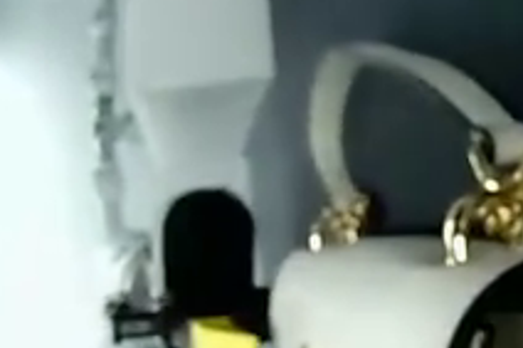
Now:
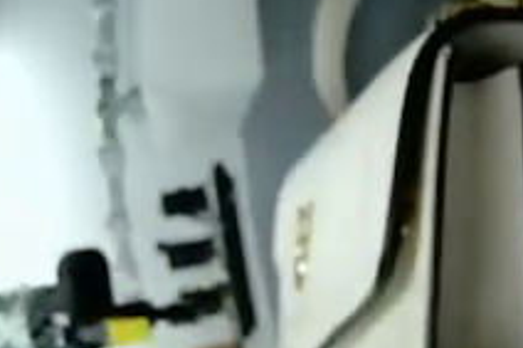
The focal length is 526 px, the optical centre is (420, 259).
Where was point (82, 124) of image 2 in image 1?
[80, 146]
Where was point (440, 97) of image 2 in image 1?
moved
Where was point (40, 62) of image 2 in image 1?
[39, 82]
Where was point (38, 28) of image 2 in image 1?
[37, 46]
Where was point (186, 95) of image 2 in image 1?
[182, 101]
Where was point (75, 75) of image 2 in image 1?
[73, 95]
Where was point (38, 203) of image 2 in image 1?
[34, 227]
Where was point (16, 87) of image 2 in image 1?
[13, 106]
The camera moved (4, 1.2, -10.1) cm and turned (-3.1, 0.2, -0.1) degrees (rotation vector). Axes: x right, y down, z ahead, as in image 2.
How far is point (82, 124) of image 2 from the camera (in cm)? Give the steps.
Match in image 1: (80, 146)
Lens distortion: too large to triangulate
Estimated depth ≈ 248.6 cm
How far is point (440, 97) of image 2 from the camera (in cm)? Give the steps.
Match in image 1: it moved, so can't triangulate
Estimated depth ≈ 10.7 cm
